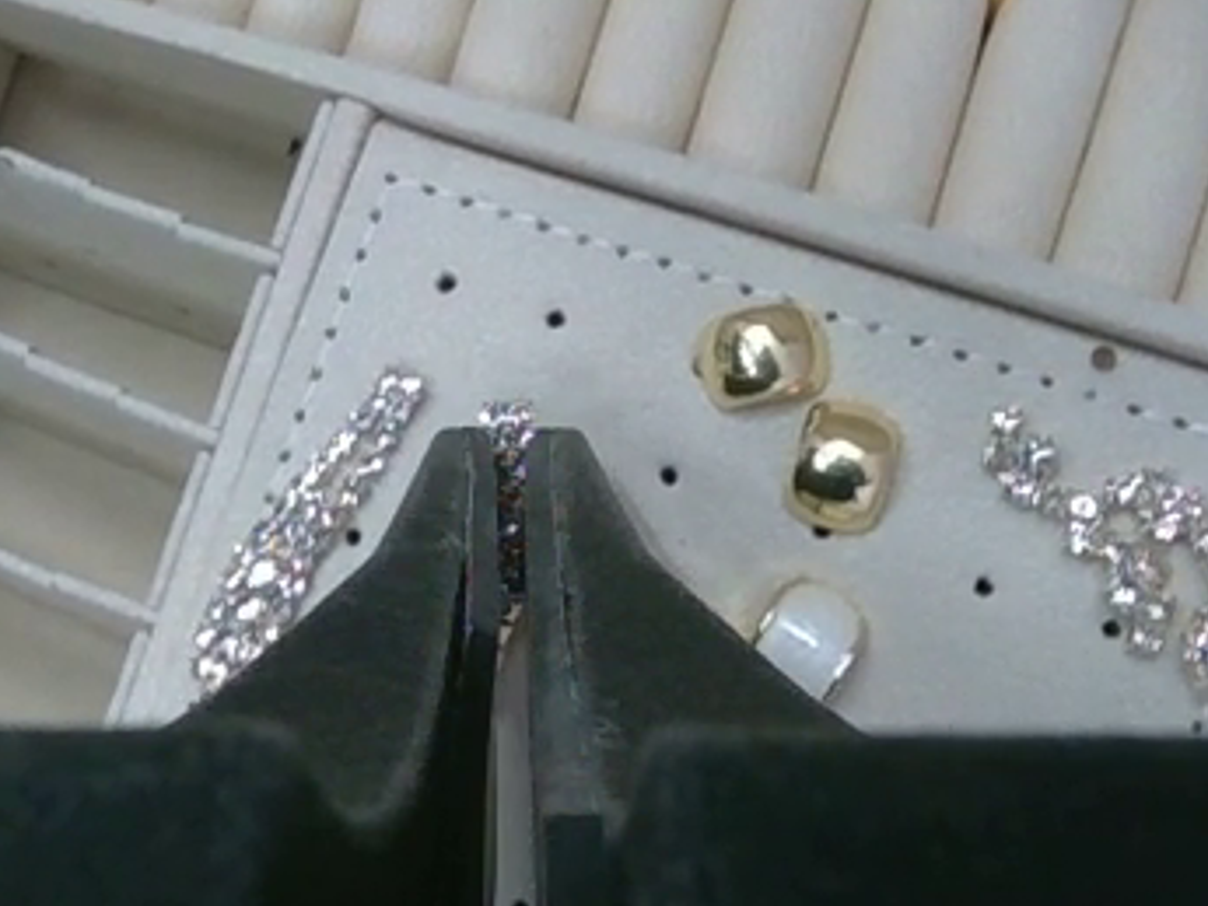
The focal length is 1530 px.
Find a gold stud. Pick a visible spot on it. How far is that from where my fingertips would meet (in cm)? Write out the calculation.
Where the fingertips would meet: pixel (512, 457), depth ≈ 15.0 cm
Gold stud: pixel (845, 466), depth ≈ 15.0 cm
Ahead = object depth - fingertip depth = 15.0 - 15.0 = 0.0 cm
Right of the fingertips ≈ 3.3 cm
Down from the fingertips ≈ 0.1 cm
Distance = √(ahead² + right² + down²) = √(0.0² + 3.3² + 0.1²) = 3.3 cm
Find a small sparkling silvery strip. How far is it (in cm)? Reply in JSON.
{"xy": [1146, 519], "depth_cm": 14.5}
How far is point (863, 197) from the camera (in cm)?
16.2
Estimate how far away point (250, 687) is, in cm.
8.4
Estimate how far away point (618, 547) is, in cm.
10.9
